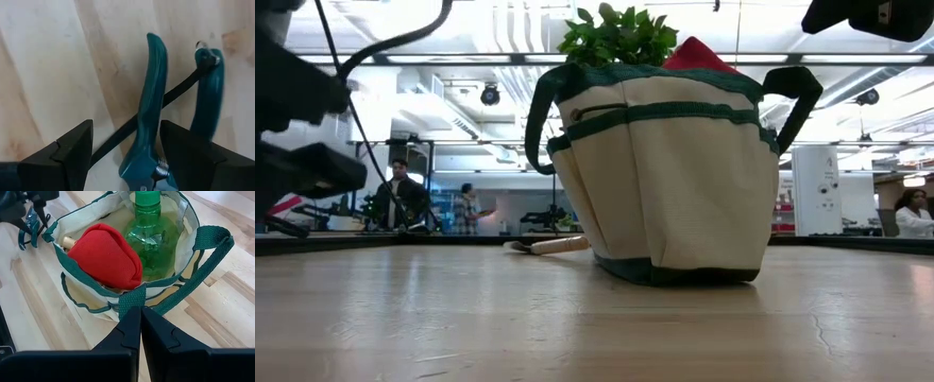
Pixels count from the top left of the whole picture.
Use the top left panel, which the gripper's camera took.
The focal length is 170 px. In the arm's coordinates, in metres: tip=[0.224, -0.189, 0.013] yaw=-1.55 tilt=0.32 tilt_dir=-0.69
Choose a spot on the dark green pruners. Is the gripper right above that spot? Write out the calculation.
Dark green pruners: at (151, 106)
Going straight down, the gripper lands at: (124, 123)
Error right in the picture ~ 0.009 m
Error up in the picture ~ 0.015 m
Picture right, in the arm's axes = (cos(yaw), sin(yaw)) = (cos(-1.55), sin(-1.55)) = (0.021, -1.000)
Picture up, in the arm's axes = (-sin(yaw), cos(yaw)) = (1.000, 0.021)
Move = error right * picture right + error up * picture up = 0.009 * (0.021, -1.000) + 0.015 * (1.000, 0.021) = (0.015, -0.009) m
Target = tip + move = (0.224, -0.189) + (0.015, -0.009) = (0.239, -0.198) m
Distance to move = sqrt(0.015**2 + (-0.009)**2) = 0.017 m
Lined up (within 0.02 m)? 0.017 < 0.02, so yes
